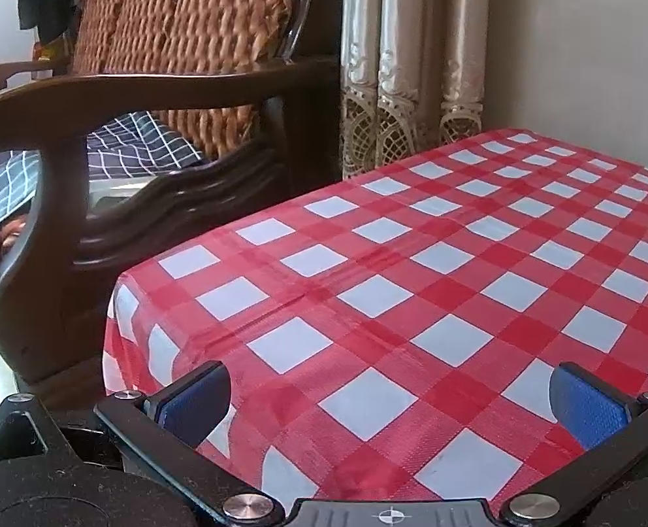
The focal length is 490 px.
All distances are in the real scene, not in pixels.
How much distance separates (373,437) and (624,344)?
149mm

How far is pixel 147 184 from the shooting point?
68.1 centimetres

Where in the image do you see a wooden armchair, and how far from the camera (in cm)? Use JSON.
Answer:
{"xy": [142, 93], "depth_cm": 53.6}

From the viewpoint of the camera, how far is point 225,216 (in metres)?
0.721

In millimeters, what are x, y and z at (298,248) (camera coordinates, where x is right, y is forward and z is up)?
(-18, 331, 10)

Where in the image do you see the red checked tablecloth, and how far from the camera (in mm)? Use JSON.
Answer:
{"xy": [458, 280], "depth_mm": 290}

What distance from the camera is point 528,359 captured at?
22.6cm

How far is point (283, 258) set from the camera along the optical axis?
0.319 m

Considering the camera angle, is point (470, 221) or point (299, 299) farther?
point (470, 221)

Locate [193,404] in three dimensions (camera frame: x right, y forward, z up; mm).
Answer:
(-33, 115, -35)

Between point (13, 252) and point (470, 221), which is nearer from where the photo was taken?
point (470, 221)

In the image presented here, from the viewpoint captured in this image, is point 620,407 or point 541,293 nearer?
point 620,407

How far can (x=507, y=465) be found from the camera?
0.174 meters

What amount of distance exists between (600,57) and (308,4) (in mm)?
442

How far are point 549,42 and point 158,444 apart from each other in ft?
2.205

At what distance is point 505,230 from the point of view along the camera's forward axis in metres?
0.346

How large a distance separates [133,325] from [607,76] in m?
0.599

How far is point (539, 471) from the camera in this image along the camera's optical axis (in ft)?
0.553

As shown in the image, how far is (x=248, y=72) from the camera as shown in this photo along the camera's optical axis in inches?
24.79
